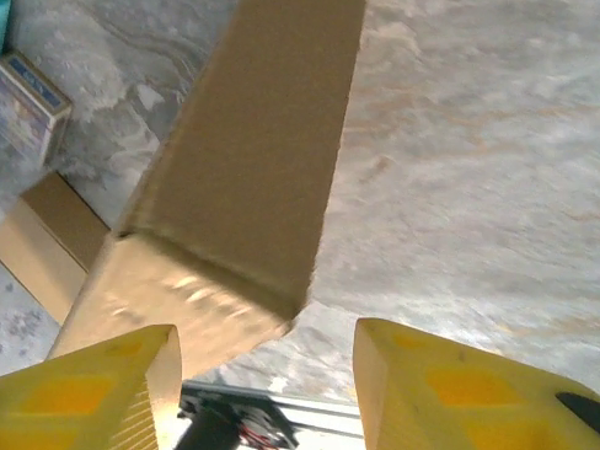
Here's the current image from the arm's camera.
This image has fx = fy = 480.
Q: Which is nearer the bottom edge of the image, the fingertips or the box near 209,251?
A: the fingertips
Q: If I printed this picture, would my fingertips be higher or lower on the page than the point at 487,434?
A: higher
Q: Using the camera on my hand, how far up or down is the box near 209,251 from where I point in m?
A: 0.013 up
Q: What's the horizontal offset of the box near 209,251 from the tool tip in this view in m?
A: 0.012 to the left
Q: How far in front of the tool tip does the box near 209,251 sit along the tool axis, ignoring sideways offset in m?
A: 0.013
